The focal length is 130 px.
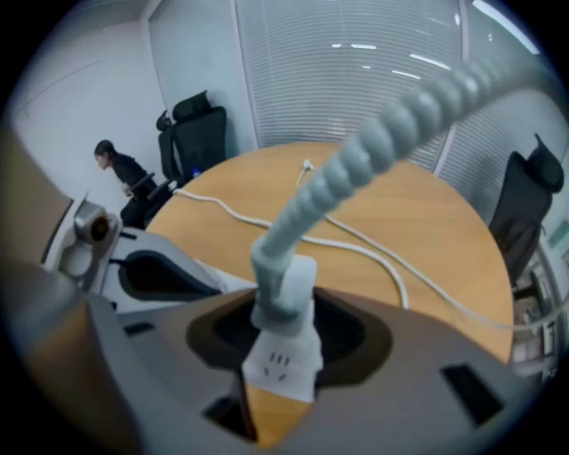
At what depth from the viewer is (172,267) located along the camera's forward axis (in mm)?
91

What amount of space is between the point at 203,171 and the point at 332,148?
91.1cm

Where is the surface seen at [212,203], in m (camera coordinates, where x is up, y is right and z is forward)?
(0.048, -0.175, 0.287)

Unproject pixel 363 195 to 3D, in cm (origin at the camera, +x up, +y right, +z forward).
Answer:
(6.1, 16.2, 26.3)

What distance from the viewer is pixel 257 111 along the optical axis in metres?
0.659

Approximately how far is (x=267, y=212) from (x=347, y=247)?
15.0cm

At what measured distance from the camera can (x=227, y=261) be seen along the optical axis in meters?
0.177

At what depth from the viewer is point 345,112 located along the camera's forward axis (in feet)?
1.631

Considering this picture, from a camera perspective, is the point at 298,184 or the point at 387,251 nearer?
the point at 387,251

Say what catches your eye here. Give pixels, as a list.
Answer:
- charger (283, 294)

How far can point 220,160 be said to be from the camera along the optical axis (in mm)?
833

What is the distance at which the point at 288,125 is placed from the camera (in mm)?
661

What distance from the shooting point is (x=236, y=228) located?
0.223 m

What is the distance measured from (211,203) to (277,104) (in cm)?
69.7

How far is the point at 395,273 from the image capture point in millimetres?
143

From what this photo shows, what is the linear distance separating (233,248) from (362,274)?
0.184 m

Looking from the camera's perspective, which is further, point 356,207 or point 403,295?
point 356,207
